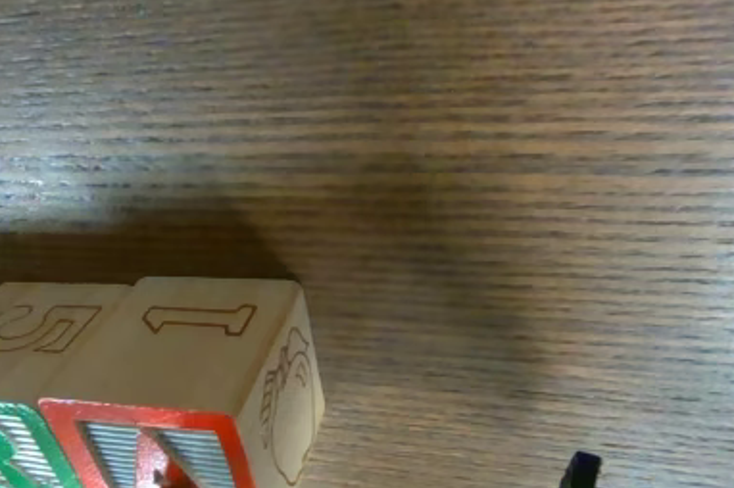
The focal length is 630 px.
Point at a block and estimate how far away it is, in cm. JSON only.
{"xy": [200, 387], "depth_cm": 8.3}
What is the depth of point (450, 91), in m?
0.08
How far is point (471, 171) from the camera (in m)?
0.09
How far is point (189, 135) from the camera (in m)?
0.09
